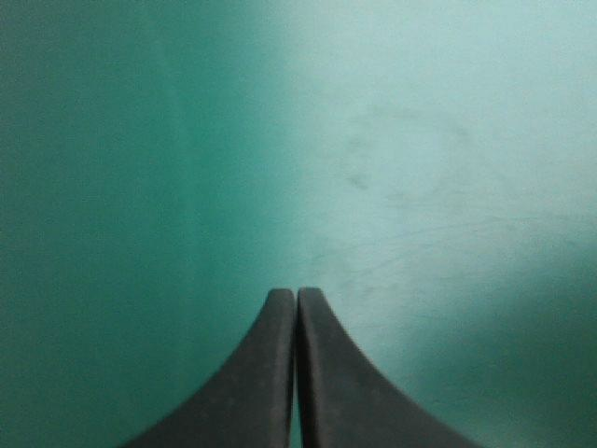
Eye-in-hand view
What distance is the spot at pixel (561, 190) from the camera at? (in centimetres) 32 cm
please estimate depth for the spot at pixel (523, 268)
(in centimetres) 30 cm
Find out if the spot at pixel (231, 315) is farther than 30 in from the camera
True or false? false
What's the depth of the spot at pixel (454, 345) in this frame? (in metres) 0.29 m
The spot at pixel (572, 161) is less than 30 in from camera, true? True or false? true
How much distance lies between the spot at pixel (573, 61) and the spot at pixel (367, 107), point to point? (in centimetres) 17 cm
